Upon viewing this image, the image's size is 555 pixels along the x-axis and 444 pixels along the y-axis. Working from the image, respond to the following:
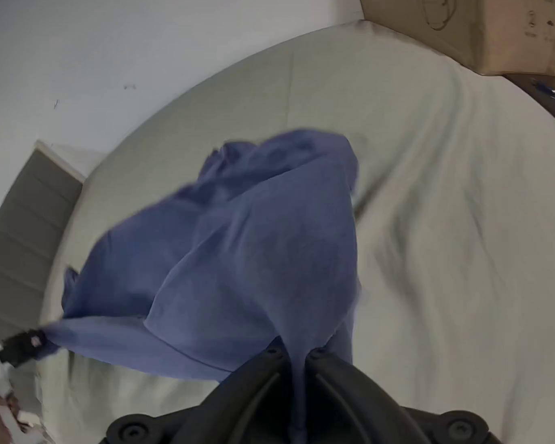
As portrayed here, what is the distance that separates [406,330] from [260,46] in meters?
0.933

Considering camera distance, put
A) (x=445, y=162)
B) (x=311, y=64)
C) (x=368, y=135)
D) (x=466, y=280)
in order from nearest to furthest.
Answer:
1. (x=466, y=280)
2. (x=445, y=162)
3. (x=368, y=135)
4. (x=311, y=64)

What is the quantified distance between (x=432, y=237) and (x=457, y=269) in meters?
0.037

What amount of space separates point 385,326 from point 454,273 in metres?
0.076

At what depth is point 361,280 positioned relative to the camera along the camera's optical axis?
183 millimetres

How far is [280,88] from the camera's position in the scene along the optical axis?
0.434m

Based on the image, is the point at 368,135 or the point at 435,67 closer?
the point at 368,135

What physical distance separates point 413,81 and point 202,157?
394 millimetres

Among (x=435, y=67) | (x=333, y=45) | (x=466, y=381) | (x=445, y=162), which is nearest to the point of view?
(x=466, y=381)

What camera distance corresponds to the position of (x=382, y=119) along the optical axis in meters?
0.274

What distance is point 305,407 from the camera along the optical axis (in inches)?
2.94

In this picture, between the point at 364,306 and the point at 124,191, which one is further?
the point at 124,191

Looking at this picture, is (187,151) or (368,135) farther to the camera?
(187,151)

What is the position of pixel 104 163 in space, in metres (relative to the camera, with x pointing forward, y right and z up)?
(0.864, -0.807, 0.285)

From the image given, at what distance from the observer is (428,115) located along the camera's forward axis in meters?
0.247

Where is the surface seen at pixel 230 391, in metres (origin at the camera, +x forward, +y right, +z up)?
(0.060, -0.016, -0.054)

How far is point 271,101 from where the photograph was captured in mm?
414

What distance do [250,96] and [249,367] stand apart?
0.519m

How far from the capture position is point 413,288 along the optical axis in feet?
0.530

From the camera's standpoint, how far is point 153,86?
2.436ft

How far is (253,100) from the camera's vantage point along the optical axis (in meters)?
0.447

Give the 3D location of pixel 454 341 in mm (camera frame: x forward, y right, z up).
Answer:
(126, 137, -91)

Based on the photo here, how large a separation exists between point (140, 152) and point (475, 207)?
78.1 centimetres
